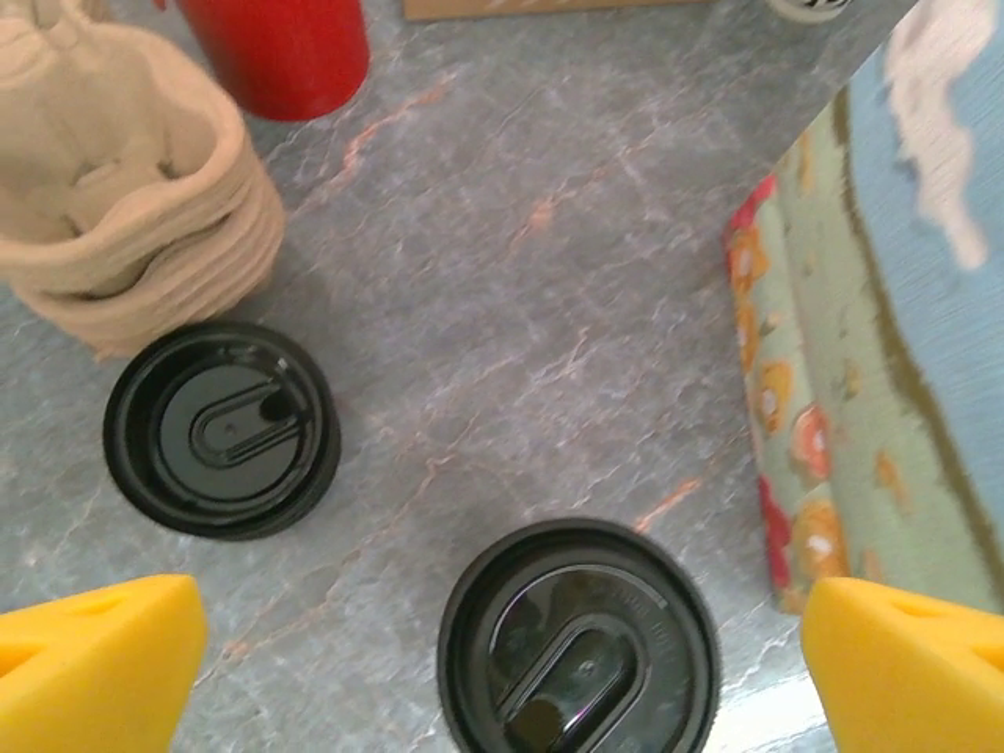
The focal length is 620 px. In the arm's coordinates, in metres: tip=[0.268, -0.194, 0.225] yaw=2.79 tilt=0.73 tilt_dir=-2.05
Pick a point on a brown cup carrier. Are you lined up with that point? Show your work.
Brown cup carrier: pixel (145, 220)
Where the gripper would land, going straight down: (470, 577)
Offset right in the image ≈ -0.112 m
Offset up in the image ≈ 0.119 m
Image right, in the arm's axes = (cos(yaw), sin(yaw)) = (cos(2.79), sin(2.79)) = (-0.939, 0.344)
Image up, in the arm's axes = (-sin(yaw), cos(yaw)) = (-0.344, -0.939)
Move = offset right · image right + offset up · image up = -0.112 · (-0.939, 0.344) + 0.119 · (-0.344, -0.939) = (0.064, -0.150) m
New position = tip + move = (0.268, -0.194) + (0.064, -0.150) = (0.332, -0.344) m
Distance to move = √(0.064² + (-0.150)²) = 0.163 m
Lined up (within 0.02 m)? 0.163 ≥ 0.02, so no
